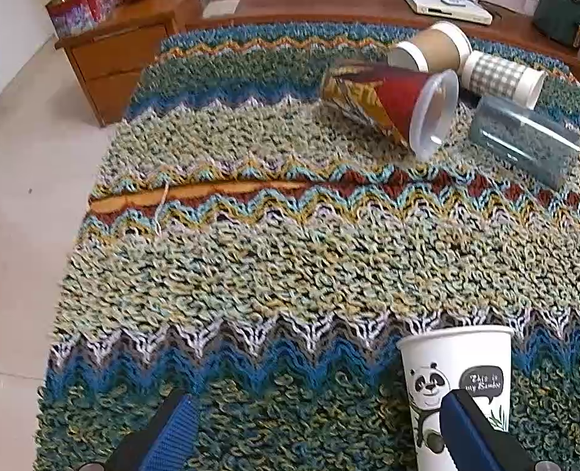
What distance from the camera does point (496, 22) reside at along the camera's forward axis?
120.2 centimetres

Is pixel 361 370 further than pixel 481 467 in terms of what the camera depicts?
Yes

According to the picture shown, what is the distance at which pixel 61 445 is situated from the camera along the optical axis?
0.692ft

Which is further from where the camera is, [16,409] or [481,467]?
[16,409]

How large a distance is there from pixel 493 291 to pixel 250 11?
133.8cm

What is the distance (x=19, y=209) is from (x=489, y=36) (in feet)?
6.365

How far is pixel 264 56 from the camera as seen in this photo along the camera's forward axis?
17.69 inches

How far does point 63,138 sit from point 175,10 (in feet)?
2.650

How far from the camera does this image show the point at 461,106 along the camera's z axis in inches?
15.29

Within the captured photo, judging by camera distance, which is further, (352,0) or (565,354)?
(352,0)

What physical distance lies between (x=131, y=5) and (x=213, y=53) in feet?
3.428

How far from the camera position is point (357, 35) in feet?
1.585

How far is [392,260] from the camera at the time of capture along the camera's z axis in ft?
0.903

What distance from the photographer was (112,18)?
1089 millimetres

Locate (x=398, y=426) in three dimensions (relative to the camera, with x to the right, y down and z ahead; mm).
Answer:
(70, 121, 211)

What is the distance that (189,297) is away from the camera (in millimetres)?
272

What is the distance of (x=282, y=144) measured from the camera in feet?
1.153

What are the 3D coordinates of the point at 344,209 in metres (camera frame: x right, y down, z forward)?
(0.044, -0.021, 0.306)

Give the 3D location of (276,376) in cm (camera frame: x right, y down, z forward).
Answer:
(-1.0, 9.3, 23.6)

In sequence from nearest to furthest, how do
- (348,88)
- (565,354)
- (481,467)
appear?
(481,467), (565,354), (348,88)

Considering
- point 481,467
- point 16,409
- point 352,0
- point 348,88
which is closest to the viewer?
point 481,467

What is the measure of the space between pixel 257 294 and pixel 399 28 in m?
0.469

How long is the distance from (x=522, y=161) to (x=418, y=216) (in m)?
0.130
